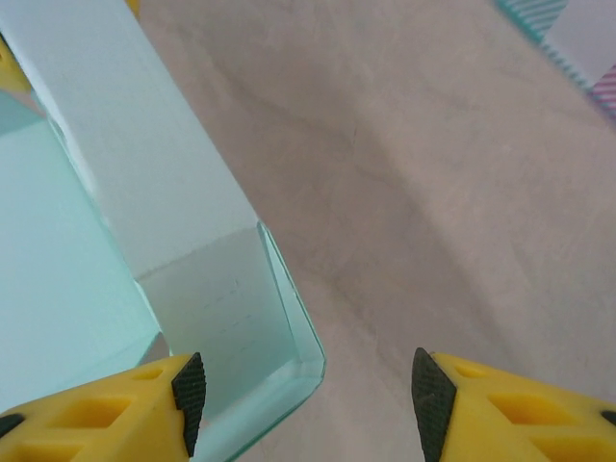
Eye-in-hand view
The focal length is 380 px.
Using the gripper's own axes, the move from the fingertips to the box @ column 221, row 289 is 2.5 centimeters left, 1.1 centimeters up and 2.1 centimeters forward.
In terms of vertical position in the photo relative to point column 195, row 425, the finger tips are further up.
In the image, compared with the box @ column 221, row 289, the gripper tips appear lower.
